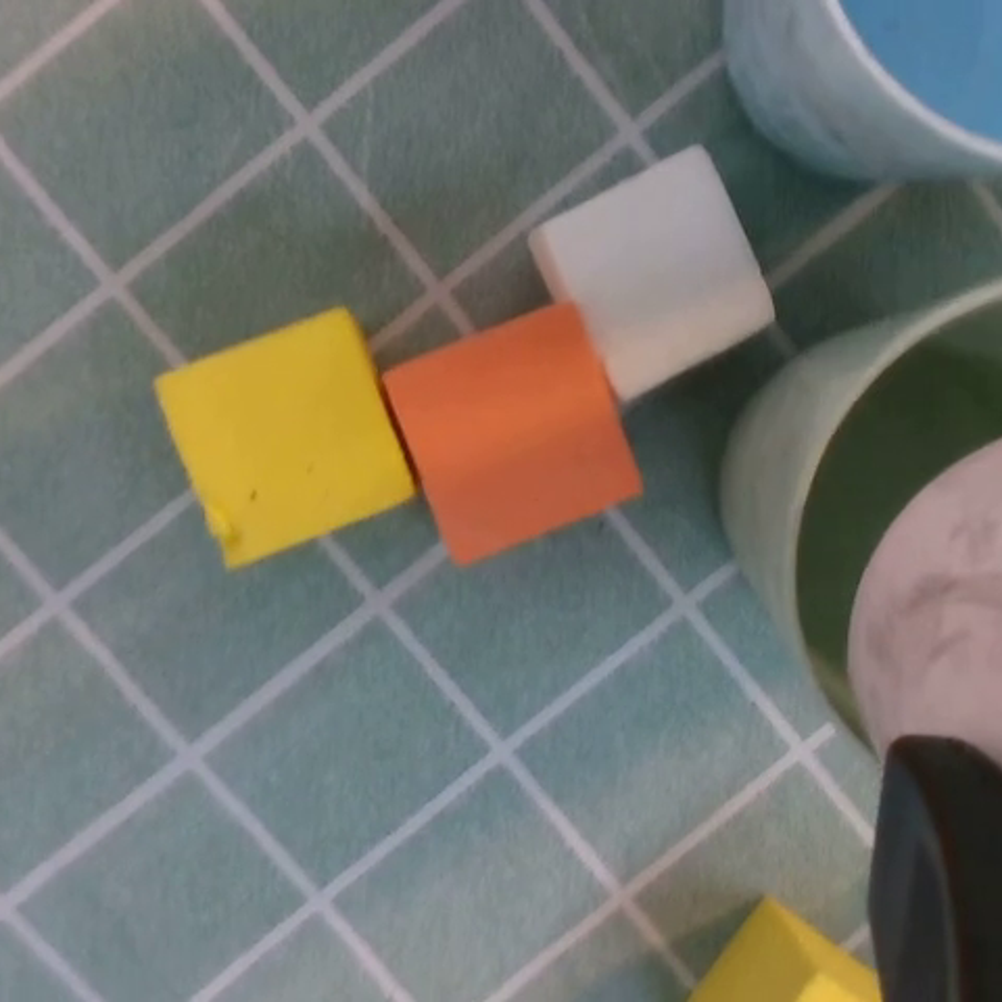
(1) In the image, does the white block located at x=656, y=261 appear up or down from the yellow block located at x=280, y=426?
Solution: up
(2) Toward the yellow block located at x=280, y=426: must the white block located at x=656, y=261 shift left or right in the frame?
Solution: left
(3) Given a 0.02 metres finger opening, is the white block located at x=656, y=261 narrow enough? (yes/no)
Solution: no
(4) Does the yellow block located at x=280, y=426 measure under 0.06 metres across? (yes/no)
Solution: yes
